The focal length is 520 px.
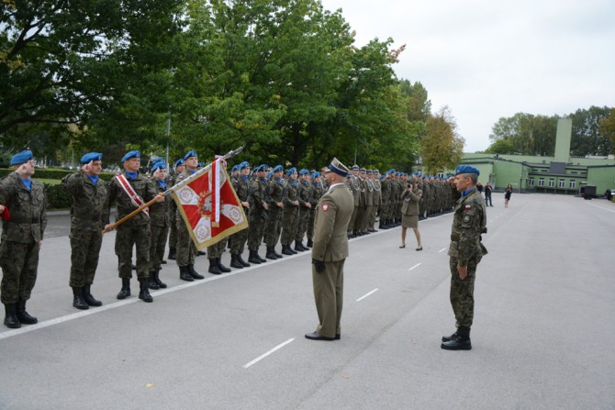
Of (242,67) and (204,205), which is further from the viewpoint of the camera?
(242,67)

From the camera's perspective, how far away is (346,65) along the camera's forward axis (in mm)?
28266

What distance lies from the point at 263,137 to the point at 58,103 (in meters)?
7.91

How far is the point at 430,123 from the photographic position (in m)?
57.2

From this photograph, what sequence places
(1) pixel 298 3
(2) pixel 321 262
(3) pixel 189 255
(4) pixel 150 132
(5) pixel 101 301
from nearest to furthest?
1. (2) pixel 321 262
2. (5) pixel 101 301
3. (3) pixel 189 255
4. (4) pixel 150 132
5. (1) pixel 298 3

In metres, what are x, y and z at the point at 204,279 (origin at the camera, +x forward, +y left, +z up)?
(9.52, 1.88, -1.35)

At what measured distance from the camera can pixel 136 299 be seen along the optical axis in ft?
25.6

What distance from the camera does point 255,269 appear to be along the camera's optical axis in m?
10.8

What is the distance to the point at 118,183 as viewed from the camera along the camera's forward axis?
7.82m

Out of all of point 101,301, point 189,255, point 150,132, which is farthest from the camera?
point 150,132

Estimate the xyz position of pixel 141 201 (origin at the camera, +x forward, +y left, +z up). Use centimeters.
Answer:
(784, 248, 6)

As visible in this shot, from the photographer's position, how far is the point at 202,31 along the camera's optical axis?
22016 mm

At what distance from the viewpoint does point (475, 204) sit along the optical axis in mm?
6035

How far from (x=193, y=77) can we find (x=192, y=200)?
49.2ft

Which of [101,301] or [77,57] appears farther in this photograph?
[77,57]

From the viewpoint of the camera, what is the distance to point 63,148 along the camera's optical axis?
28453 millimetres

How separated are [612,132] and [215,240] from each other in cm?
6633

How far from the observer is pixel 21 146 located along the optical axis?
23.5m

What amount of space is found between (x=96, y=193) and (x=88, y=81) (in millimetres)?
13066

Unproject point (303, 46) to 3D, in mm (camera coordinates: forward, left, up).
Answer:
(24625, 195, 7478)

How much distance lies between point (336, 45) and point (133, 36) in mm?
14029

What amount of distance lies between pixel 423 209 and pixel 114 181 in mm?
21322

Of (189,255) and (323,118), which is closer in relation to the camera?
(189,255)
